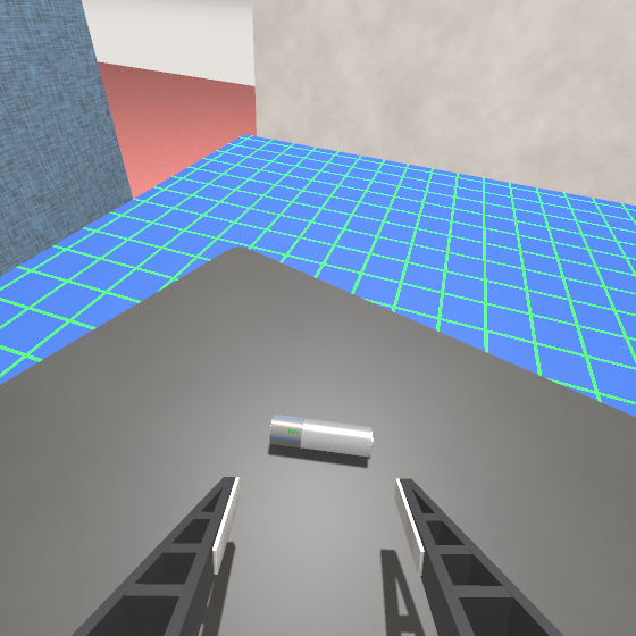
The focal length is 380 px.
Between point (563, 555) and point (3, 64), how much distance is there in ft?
2.316

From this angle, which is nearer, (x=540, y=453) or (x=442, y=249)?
(x=540, y=453)

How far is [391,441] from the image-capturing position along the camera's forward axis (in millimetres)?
201

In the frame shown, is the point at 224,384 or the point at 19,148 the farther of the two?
the point at 19,148

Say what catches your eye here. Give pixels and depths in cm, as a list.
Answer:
- battery (321, 435): 18.5 cm

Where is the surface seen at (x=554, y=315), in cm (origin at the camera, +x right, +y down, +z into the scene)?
(18.2, -0.2, 29.2)

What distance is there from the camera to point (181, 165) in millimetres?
2477

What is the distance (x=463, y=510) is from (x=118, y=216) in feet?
1.191

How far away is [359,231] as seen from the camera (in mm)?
370

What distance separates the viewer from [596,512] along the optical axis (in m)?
0.180

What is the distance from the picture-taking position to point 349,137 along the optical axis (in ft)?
1.933

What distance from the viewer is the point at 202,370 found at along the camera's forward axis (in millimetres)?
227

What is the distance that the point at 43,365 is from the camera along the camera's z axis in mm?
222

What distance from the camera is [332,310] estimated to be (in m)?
0.277

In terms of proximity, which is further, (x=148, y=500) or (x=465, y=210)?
(x=465, y=210)

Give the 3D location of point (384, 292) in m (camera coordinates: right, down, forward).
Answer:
(0.052, -0.020, 0.299)

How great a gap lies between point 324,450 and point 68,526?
11.3cm

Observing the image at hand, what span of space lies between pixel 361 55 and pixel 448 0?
0.117 meters
